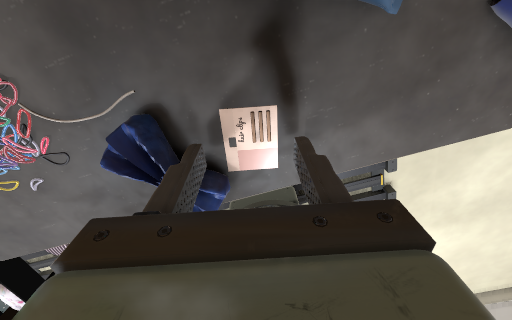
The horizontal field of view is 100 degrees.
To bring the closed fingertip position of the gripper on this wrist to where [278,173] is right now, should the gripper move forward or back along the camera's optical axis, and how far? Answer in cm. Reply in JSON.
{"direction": "forward", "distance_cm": 3.2}

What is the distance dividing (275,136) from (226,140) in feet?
0.131

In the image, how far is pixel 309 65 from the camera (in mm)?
151

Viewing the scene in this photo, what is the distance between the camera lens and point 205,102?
16.2 cm

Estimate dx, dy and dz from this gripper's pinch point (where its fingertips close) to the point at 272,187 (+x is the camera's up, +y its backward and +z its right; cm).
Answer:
(-3.2, -4.0, 2.1)

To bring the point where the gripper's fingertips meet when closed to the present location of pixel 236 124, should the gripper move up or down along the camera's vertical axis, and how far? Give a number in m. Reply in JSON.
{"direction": "up", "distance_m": 0.022}

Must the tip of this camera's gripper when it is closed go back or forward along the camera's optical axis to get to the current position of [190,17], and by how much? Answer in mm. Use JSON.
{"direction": "back", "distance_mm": 28}

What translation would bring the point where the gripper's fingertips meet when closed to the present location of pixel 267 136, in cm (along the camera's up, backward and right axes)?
(1.3, -1.1, 1.4)

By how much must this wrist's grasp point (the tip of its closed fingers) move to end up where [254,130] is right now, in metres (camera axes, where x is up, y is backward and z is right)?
(0.017, -0.008, 0.004)

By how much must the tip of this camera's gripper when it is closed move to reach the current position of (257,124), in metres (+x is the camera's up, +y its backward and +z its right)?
(0.022, -0.007, 0.006)

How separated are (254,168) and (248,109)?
5.3 cm

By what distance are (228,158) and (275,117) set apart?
53mm

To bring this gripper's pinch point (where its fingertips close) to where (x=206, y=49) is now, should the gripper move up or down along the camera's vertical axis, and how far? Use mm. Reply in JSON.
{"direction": "up", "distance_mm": 67}

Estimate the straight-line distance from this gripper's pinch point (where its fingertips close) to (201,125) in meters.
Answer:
0.044

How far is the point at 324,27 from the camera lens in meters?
0.140

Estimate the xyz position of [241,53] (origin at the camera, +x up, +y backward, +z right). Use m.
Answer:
(0.072, -0.146, -0.010)

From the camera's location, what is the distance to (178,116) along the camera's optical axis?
16.7 cm

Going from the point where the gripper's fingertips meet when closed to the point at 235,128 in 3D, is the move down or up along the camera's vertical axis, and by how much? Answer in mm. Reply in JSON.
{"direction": "up", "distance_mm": 19}

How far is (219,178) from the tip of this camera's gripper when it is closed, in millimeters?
38

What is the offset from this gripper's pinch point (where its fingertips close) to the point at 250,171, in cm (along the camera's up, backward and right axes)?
(-1.6, -3.0, 0.0)
